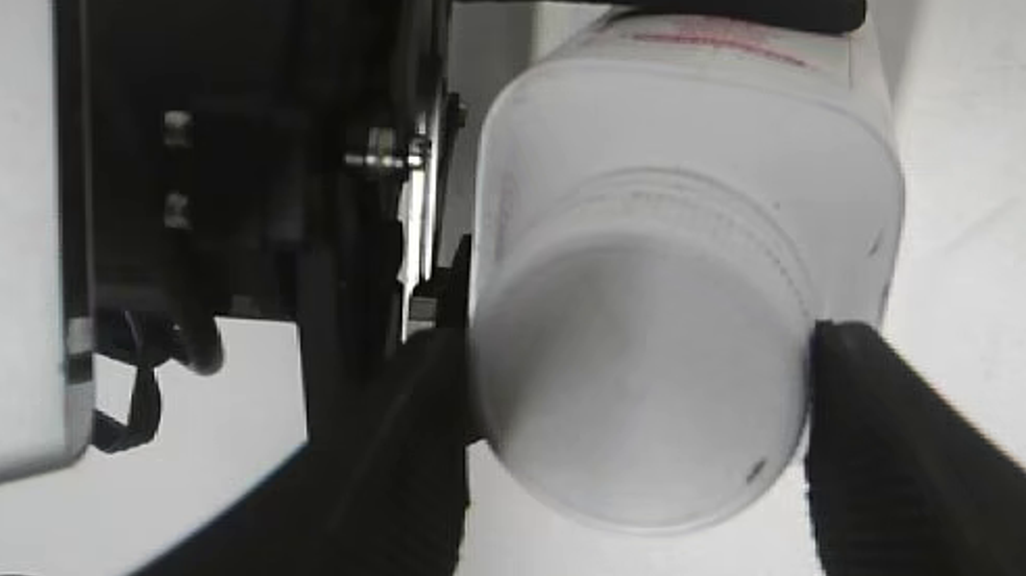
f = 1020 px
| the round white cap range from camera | 115 mm |
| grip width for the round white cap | 38 mm |
